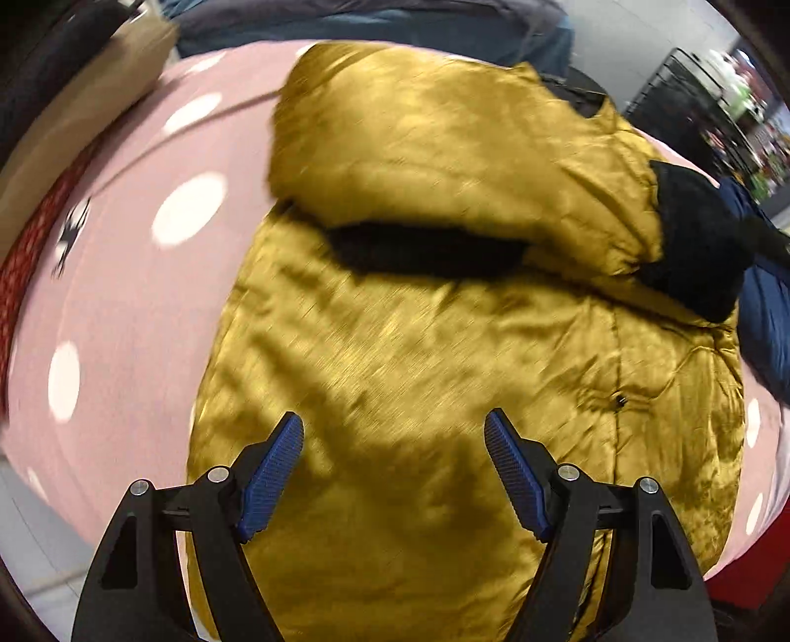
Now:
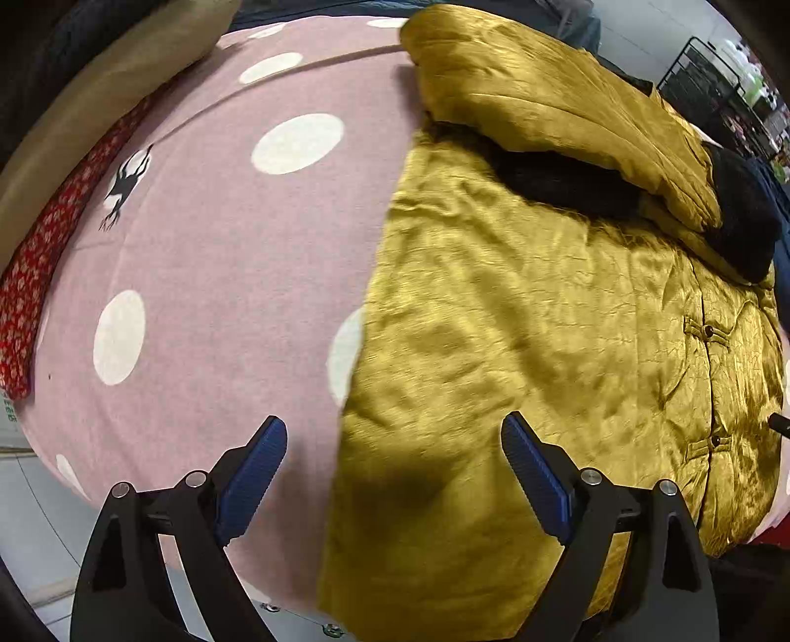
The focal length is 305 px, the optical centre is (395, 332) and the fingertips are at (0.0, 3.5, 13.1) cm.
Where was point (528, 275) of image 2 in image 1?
[341, 364]
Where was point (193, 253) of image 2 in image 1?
[109, 314]
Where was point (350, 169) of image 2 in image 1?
[221, 240]
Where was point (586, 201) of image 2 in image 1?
[440, 264]
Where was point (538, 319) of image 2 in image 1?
[346, 409]
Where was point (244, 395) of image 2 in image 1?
[139, 443]
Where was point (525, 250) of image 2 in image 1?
[341, 337]
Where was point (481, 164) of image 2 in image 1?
[311, 240]
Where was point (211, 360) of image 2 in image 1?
[119, 411]
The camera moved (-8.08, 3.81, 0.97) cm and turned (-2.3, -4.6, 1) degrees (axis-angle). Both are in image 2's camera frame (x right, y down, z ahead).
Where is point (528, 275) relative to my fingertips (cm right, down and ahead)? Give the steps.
Match in image 1: (341, 364)
Lens distortion: small
Corrected for the turn = (341, 364) rotated by (2.3, 4.6, -1) degrees = (367, 352)
Disparity in x = 367 - 528 = -161 px
Pixels from centre = 367 - 395 = -28 px
Depth = (focal length × move right - pixels from centre × move ahead) / disparity = (305 × (-8.08) - (-28) × 0.97) / (-161) = (-2464.4 - (-27.16)) / (-161) = -2437.24 / (-161) = 15.1 cm
Right of the camera ≈ 7.1 cm
Down from the camera ≈ -3.1 cm
From the fingertips = (right, down, depth) - fingertips = (7.1, -3.1, 15.1) - (0.0, 3.5, 13.1) = (7.1, -6.6, 2.0) cm
Would closing now pinch that exact spot? no
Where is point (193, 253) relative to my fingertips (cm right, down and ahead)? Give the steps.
Match in image 1: (109, 314)
Lens distortion: too large to triangulate
Estimated depth ≈ 17.4 cm
Right of the camera ≈ -14.2 cm
Down from the camera ≈ -5.5 cm
From the fingertips = (right, down, depth) - fingertips = (-14.2, -5.5, 17.4) - (0.0, 3.5, 13.1) = (-14.2, -9.0, 4.3) cm
Would closing now pinch that exact spot? no
